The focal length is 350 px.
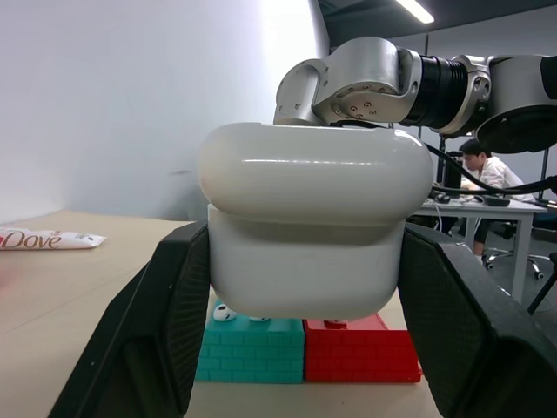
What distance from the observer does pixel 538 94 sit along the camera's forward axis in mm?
260

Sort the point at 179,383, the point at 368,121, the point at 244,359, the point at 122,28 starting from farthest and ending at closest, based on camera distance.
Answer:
the point at 122,28
the point at 368,121
the point at 244,359
the point at 179,383

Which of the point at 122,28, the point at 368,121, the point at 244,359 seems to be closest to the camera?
the point at 244,359

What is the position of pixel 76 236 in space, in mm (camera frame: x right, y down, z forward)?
(-297, 35, 502)

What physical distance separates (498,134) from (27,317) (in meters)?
0.436

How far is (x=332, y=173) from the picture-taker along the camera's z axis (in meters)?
0.073

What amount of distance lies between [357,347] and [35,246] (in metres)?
0.478

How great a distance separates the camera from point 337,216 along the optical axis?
77 mm

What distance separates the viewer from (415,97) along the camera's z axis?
27.2 cm

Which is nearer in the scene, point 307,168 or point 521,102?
point 307,168

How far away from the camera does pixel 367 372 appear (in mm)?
211

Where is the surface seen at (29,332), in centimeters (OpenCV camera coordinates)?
(-19.6, 9.5, 26.8)

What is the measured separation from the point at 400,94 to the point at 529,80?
0.102 m

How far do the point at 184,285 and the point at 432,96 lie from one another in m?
0.277

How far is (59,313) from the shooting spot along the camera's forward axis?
0.300 m

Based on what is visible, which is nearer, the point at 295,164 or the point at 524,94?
the point at 295,164

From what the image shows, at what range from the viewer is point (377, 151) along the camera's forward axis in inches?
2.94

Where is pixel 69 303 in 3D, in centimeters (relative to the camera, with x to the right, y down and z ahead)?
(-19.6, 8.6, 32.0)

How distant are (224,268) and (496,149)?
313 millimetres

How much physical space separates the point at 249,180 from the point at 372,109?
0.236m

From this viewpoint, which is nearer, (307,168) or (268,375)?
(307,168)

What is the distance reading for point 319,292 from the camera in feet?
0.282

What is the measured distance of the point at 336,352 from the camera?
0.210 metres
